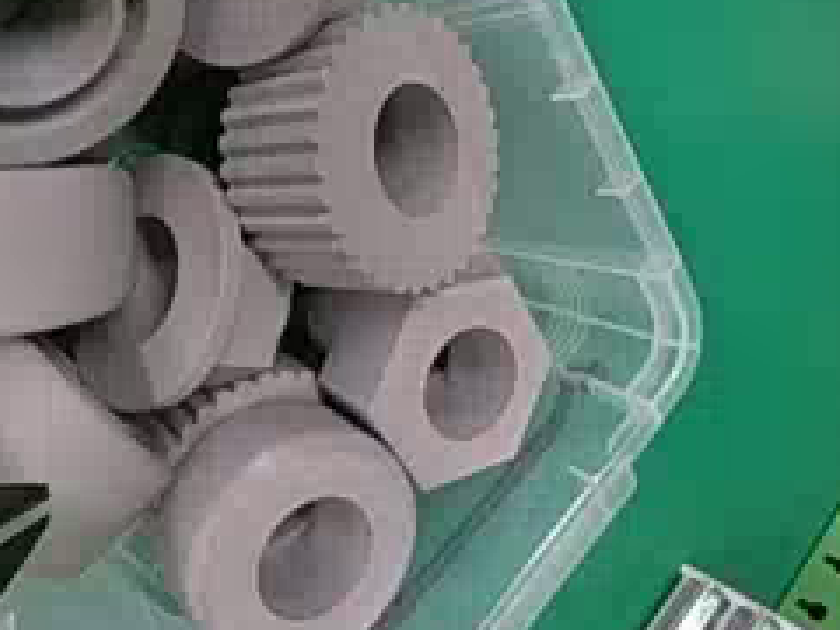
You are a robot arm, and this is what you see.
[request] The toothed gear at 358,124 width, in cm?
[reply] About 11.0 cm, judging by the image.
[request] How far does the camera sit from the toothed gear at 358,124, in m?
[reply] Its depth is about 0.255 m.
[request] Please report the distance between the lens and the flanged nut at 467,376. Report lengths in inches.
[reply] It's about 14.3 in away.
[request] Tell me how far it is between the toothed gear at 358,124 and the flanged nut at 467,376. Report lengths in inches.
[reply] Approximately 6.2 in.
